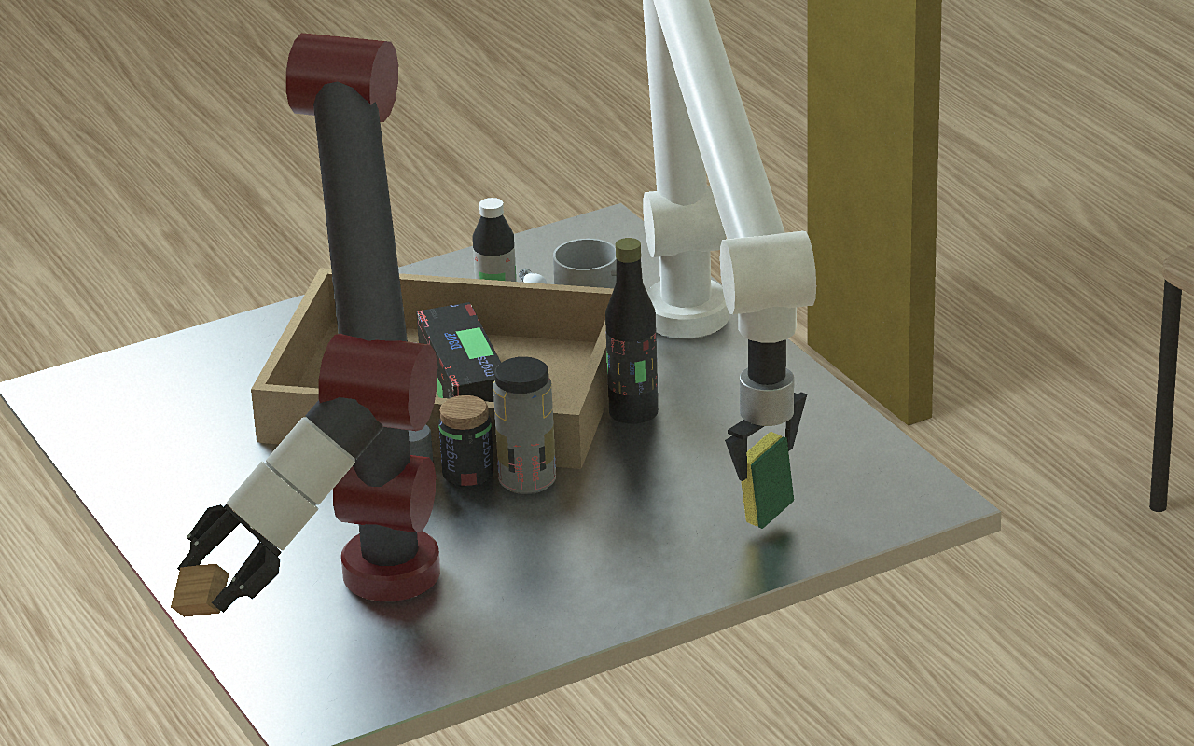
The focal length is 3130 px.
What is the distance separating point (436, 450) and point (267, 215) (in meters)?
2.492

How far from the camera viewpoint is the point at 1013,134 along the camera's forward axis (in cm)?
633.1

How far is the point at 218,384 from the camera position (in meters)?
3.892

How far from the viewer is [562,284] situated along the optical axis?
3.982m

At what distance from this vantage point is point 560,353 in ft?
12.865

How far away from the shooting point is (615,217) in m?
4.232

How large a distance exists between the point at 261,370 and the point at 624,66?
3.005 m

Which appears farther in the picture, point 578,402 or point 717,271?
point 717,271

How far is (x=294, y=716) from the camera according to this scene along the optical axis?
3302mm

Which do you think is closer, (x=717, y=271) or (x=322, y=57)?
(x=322, y=57)

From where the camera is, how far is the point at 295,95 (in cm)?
315.8

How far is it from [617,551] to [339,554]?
31.7 centimetres

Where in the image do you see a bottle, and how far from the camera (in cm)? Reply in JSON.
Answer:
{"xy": [631, 340], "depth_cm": 371.9}

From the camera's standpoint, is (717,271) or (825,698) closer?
(825,698)

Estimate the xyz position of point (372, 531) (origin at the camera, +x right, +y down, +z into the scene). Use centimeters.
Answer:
(-24.7, 17.4, 345.5)

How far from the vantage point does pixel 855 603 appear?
4951 millimetres

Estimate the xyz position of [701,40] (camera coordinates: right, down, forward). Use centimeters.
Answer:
(12.2, -38.7, 365.1)

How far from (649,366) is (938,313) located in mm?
2057
